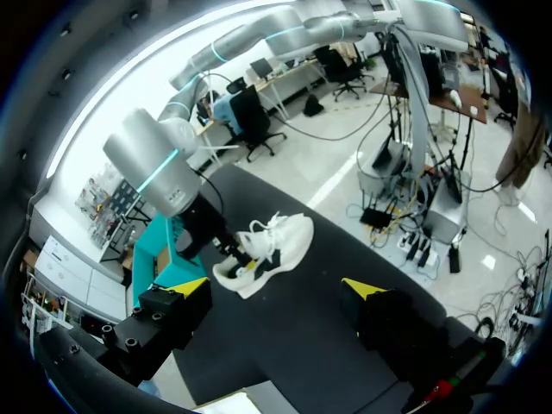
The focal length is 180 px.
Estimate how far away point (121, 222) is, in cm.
216.3
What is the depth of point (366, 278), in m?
0.351
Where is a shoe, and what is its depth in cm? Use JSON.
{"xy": [279, 247], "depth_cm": 42.1}
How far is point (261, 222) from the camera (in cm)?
60.5
